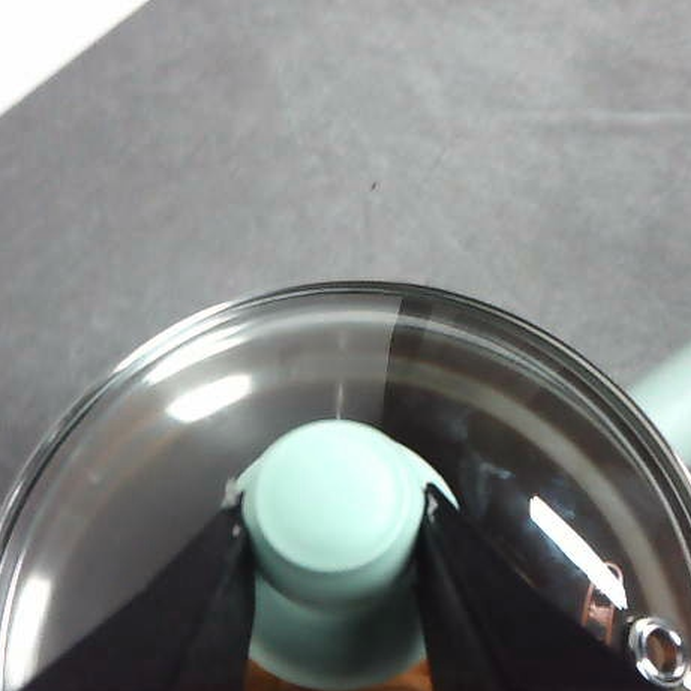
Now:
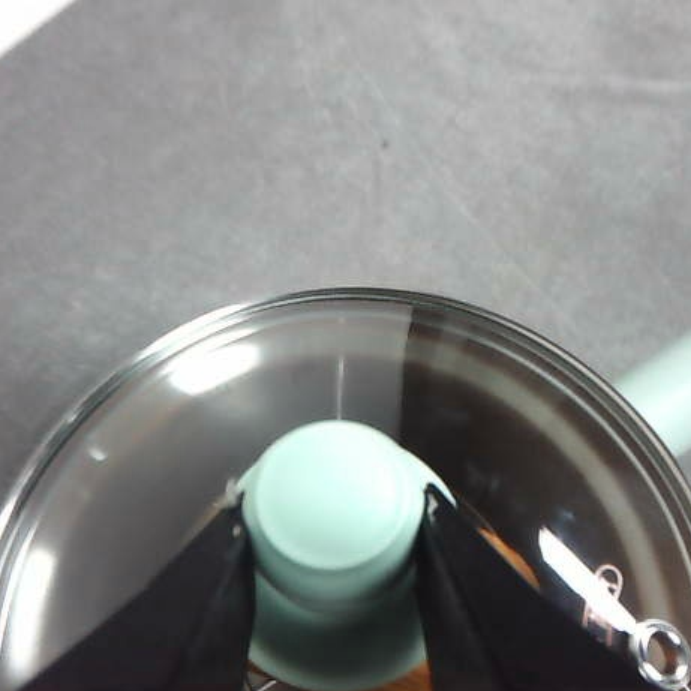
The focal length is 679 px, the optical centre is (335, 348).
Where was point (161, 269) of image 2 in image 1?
[156, 314]
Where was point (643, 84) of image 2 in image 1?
[624, 117]
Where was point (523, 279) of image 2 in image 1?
[518, 309]
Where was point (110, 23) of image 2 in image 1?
[103, 84]
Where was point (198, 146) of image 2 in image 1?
[191, 195]
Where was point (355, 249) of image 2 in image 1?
hidden
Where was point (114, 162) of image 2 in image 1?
[109, 214]
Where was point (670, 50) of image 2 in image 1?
[649, 83]
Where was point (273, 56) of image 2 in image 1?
[262, 107]
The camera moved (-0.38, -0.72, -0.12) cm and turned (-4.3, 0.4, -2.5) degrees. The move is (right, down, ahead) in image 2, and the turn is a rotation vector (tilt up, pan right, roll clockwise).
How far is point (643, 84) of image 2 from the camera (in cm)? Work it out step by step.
Match in image 1: (624, 117)
Lens distortion: small
Corrected for the turn = (624, 117) rotated by (4.3, -0.4, 2.5) degrees = (638, 73)
Disparity in y = 73 - 84 = -11 px
Pixels from centre = 73 - 348 = -275 px
Depth = (focal length * move down - pixels from centre * move ahead) / disparity = (679 * (-0.72) - (-275) * (-0.12)) / (-11) = (-488.88 - 33) / (-11) = -521.88 / (-11) = 47.4 cm
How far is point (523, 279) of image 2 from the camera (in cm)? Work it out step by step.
Match in image 1: (518, 309)
Lens distortion: small
Corrected for the turn = (518, 309) rotated by (4.3, -0.4, 2.5) degrees = (517, 266)
Disparity in y = 266 - 279 = -13 px
Pixels from centre = 266 - 348 = -82 px
Depth = (focal length * move down - pixels from centre * move ahead) / disparity = (679 * (-0.72) - (-82) * (-0.12)) / (-13) = (-488.88 - 9.84) / (-13) = -498.72 / (-13) = 38.4 cm
